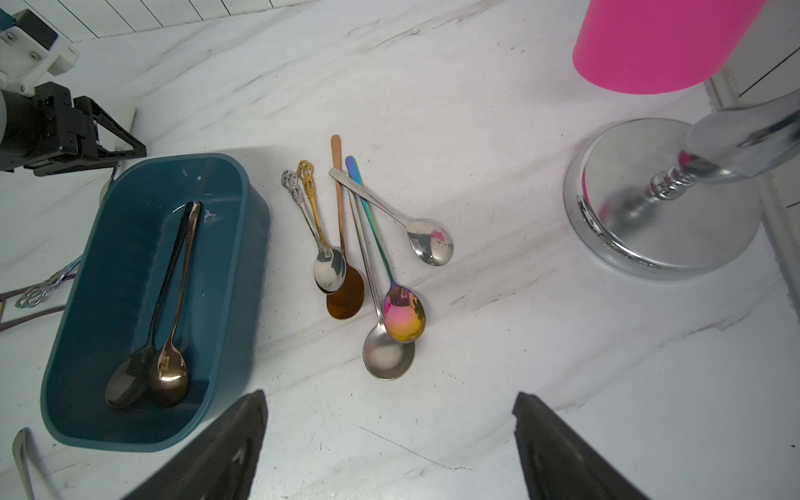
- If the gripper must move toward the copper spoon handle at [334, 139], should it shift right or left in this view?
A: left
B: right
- A
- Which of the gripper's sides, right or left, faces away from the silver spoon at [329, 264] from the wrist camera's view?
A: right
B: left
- A
